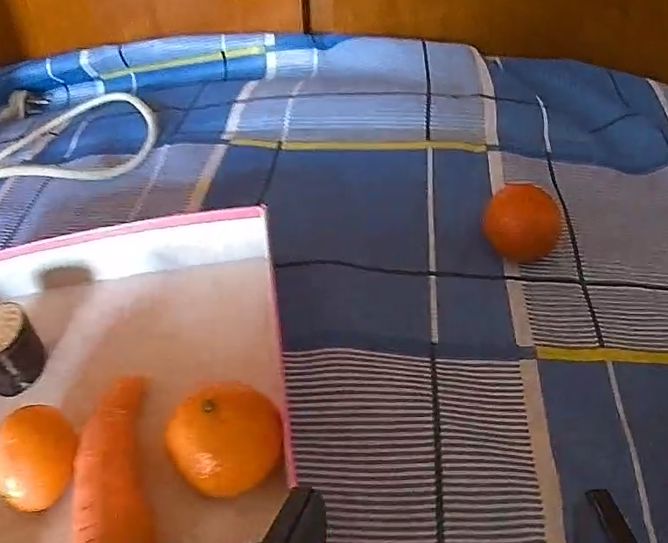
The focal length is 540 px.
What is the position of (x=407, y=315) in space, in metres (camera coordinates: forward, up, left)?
(0.240, -0.020, -0.033)

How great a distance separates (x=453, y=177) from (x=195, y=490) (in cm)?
22.3

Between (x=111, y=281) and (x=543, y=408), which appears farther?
(x=111, y=281)

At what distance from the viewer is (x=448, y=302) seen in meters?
0.24

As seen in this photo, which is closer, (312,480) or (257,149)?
(312,480)

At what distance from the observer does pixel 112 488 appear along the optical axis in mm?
159

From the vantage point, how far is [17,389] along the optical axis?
0.701 ft

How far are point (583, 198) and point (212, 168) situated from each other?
0.742ft

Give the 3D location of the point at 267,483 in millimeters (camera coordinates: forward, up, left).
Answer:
(178, -73, 26)

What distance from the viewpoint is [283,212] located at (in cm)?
29.5

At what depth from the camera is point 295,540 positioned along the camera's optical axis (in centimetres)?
9.2

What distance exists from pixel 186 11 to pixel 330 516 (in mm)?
427

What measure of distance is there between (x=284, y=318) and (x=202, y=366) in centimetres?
4.4

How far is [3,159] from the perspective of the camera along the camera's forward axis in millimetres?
380

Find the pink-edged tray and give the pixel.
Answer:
[278,308]

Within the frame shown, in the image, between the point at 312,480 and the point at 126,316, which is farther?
the point at 126,316

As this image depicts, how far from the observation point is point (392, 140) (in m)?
0.34

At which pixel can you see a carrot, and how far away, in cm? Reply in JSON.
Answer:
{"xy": [112, 483], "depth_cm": 16.1}

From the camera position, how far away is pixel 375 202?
0.980 feet
